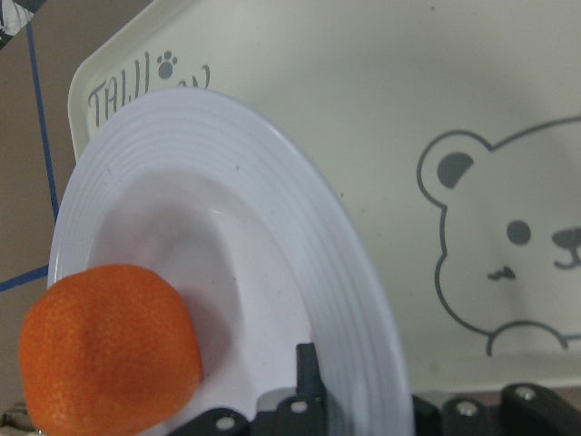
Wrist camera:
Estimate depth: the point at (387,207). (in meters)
It's roughly 0.211 meters from the lens.
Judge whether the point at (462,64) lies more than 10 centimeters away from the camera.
yes
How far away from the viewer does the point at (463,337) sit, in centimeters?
The point at (463,337) sits about 19.3 centimeters away.
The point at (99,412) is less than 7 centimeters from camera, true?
no
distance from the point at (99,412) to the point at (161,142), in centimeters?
They're about 10.1 centimeters apart.
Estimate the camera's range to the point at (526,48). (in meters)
0.177 meters, roughly.
